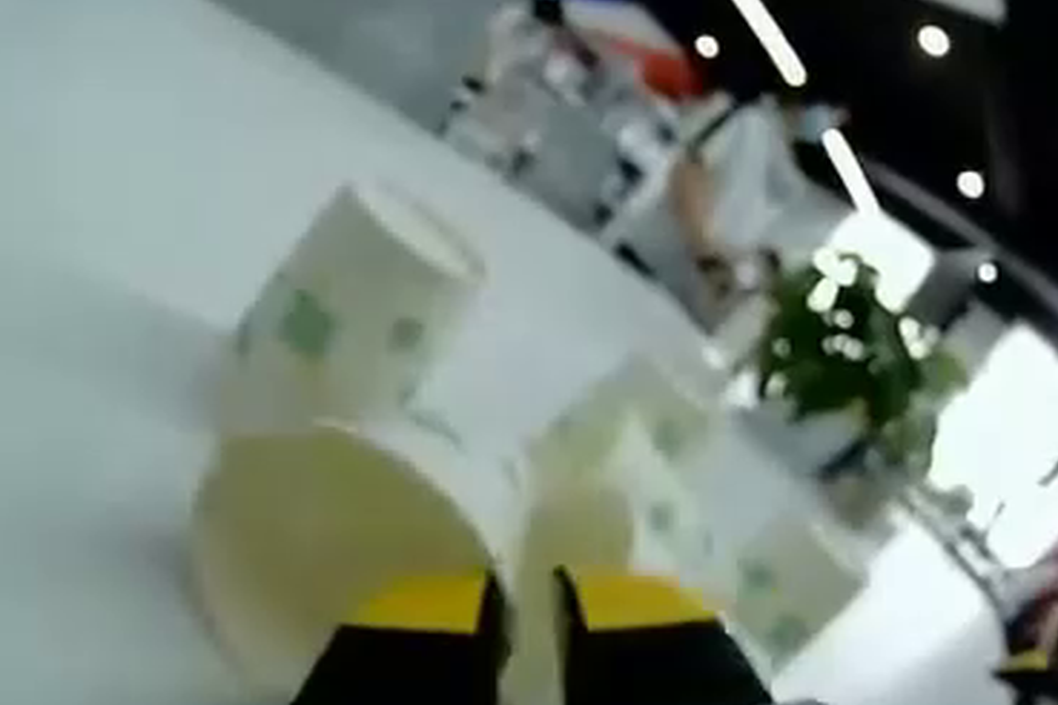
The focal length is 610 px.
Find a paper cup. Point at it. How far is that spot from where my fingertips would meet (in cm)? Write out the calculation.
Where the fingertips would meet: pixel (503, 542), depth ≈ 12.4 cm
Paper cup: pixel (365, 305), depth ≈ 16.6 cm
Ahead = object depth - fingertip depth = 16.6 - 12.4 = 4.2 cm
Right of the fingertips ≈ -3.9 cm
Down from the fingertips ≈ -5.1 cm
Distance = √(ahead² + right² + down²) = √(4.2² + (-3.9)² + (-5.1)²) = 7.7 cm
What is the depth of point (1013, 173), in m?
3.00
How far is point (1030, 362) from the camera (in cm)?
370.1
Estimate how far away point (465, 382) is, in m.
0.33
